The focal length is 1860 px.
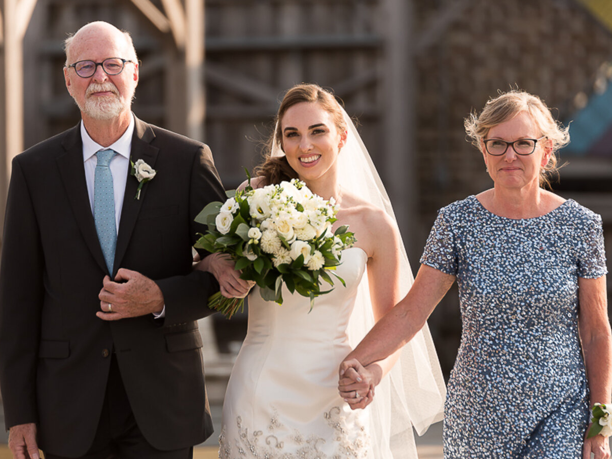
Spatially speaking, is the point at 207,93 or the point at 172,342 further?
the point at 207,93

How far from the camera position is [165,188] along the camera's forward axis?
563 cm

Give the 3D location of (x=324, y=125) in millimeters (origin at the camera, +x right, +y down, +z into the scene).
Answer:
(61, -348, 6247)

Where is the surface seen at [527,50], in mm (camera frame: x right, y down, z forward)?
(2190, -1764, 18418)

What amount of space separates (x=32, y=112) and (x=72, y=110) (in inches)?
17.4

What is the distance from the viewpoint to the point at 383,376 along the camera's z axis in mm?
6216

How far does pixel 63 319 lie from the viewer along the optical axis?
550cm

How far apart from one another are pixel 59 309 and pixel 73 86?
0.66 meters

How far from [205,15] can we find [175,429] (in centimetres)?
1301

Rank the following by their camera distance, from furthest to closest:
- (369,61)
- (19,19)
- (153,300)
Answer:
(369,61) → (19,19) → (153,300)

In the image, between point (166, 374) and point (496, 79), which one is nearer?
point (166, 374)

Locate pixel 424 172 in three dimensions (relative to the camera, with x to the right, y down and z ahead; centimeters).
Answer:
(118, -57, 1851)

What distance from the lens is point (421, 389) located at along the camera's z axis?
713 cm

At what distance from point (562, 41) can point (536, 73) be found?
404mm

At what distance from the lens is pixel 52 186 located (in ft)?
18.3

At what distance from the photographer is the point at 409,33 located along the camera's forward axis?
17721mm

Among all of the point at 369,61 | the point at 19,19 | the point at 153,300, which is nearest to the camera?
the point at 153,300

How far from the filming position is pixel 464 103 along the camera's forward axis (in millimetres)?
18466

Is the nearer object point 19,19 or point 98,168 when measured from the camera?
point 98,168

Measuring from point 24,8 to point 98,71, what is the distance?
735cm

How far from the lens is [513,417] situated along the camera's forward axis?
5593 millimetres

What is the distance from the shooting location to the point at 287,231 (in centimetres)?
549

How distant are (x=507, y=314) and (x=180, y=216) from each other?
1037mm
